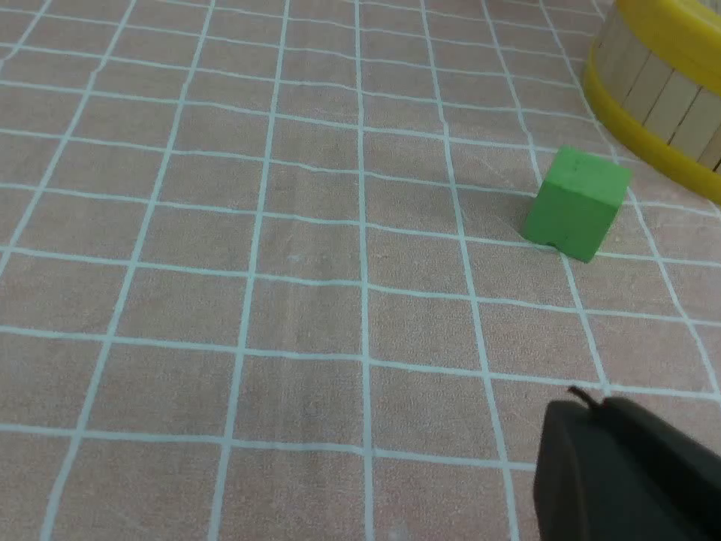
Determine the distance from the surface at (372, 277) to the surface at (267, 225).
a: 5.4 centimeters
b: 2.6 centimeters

a: 5.4 centimeters

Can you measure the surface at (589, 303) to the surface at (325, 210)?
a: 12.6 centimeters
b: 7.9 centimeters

a: 12.6 centimeters

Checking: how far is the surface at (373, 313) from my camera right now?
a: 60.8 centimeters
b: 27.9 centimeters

b: 27.9 centimeters

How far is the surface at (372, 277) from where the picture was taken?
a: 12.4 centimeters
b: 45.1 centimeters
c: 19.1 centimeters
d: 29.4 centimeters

d: 29.4 centimeters

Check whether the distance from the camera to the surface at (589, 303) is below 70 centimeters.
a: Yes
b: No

a: Yes

